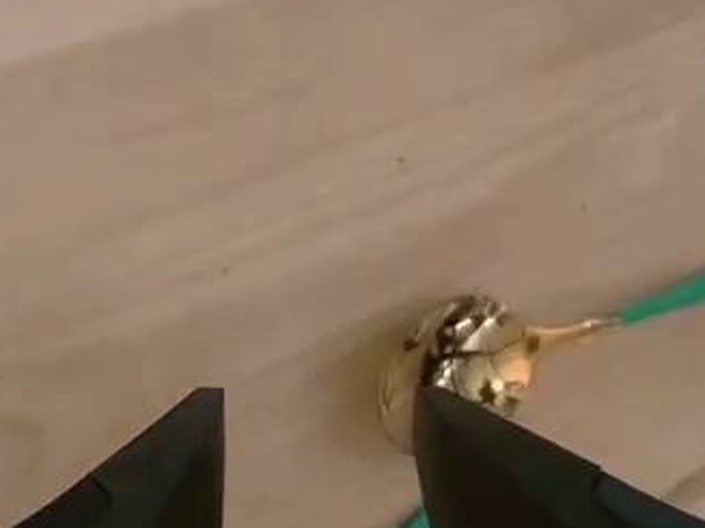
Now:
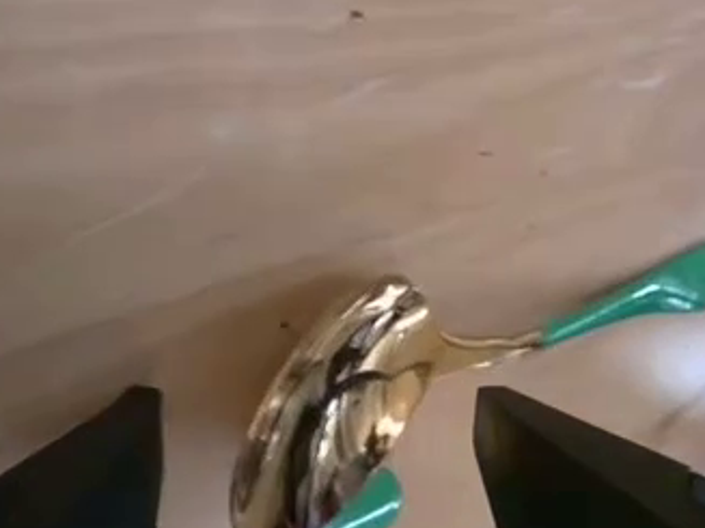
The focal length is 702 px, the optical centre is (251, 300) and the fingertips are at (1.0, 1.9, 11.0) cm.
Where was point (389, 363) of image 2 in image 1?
[487, 345]
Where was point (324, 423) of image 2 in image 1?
[437, 382]
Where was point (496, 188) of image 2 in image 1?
[536, 229]
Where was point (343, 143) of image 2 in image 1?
[413, 228]
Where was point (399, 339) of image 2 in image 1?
[490, 330]
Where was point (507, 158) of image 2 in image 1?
[544, 207]
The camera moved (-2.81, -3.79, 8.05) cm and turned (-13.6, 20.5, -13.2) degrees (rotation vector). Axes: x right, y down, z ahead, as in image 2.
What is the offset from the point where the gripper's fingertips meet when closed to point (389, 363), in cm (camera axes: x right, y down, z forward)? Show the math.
Same point in image 1: (487, 345)
Lens distortion: small
Corrected for the turn = (487, 345) rotated by (13.6, -20.5, 13.2) degrees = (233, 201)
Disparity in y = 201 - 363 = -162 px
Pixels from centre = 201 - 300 = -99 px
Depth = (focal length · move down - pixels from centre · move ahead) / disparity = (702 · (-3.79) - (-99) · 8.05) / (-162) = (-2660.58 - (-796.95)) / (-162) = -1863.63 / (-162) = 11.5 cm
Right of the camera = (x - centre x) · depth / focal length = (389 - 251) · 11.5 / 702 = 2.3 cm
Down from the camera = (y - centre y) · depth / focal length = (363 - 300) · 11.5 / 702 = 1.0 cm
Offset = (right, down, depth) - fingertips = (2.3, 1.0, 11.5) - (1.0, 1.9, 11.0) = (1.3, -0.9, 0.5) cm
Is that point where the fingertips would close? maybe
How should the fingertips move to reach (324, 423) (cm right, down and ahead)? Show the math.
Same point in image 1: (437, 382)
Lens distortion: small
Corrected for the turn = (437, 382) rotated by (13.6, -20.5, 13.2) degrees = (179, 225)
Disparity in y = 225 - 423 = -198 px
Pixels from centre = 225 - 300 = -75 px
Depth = (focal length · move down - pixels from centre · move ahead) / disparity = (702 · (-3.79) - (-75) · 8.05) / (-198) = (-2660.58 - (-603.75)) / (-198) = -2056.83 / (-198) = 10.4 cm
Right of the camera = (x - centre x) · depth / focal length = (324 - 251) · 10.4 / 702 = 1.1 cm
Down from the camera = (y - centre y) · depth / focal length = (423 - 300) · 10.4 / 702 = 1.8 cm
Offset = (right, down, depth) - fingertips = (1.1, 1.8, 10.4) - (1.0, 1.9, 11.0) = (0.1, -0.1, -0.6) cm
Is that point where the fingertips would close? yes
